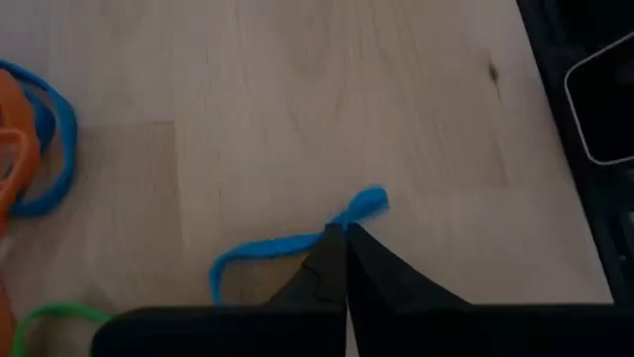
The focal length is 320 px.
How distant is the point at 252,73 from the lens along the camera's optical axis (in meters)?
0.131

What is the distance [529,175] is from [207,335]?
15.0 cm

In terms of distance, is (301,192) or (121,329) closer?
(121,329)

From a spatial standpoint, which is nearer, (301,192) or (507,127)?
(301,192)

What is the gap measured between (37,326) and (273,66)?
4.80 inches

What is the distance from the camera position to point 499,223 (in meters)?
0.133

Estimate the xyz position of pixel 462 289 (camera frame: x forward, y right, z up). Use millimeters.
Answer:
(124, 56, -42)

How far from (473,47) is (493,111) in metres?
0.033

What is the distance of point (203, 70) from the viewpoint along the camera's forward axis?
128mm

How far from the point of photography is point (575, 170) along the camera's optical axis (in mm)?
138

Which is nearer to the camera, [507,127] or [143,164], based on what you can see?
[143,164]

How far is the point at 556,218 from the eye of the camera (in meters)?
0.137

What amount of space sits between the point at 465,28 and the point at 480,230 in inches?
3.78

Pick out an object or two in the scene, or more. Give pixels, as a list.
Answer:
- single blue rubber band (264,247)

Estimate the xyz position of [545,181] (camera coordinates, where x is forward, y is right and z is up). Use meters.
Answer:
(0.140, 0.100, 0.000)

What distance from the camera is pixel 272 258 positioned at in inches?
4.59

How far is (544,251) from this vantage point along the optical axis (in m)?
0.133

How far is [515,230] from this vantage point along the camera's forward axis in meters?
0.133
